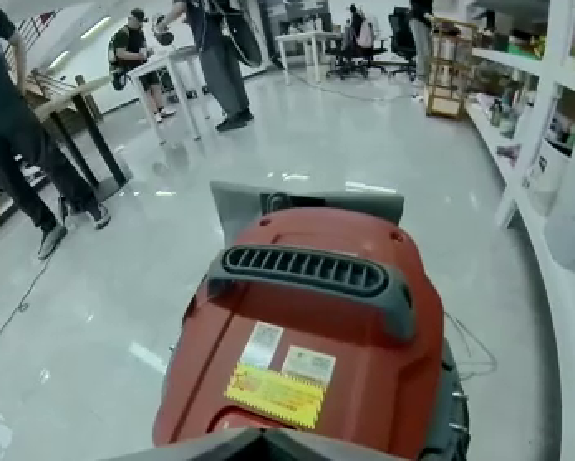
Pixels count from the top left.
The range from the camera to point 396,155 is 1.39 m.
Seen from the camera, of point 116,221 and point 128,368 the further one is point 116,221.
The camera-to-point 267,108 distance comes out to 2.64 m.
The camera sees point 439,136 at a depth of 1.61 m.
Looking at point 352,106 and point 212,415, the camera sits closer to point 212,415.
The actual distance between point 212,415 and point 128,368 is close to 0.66 m.
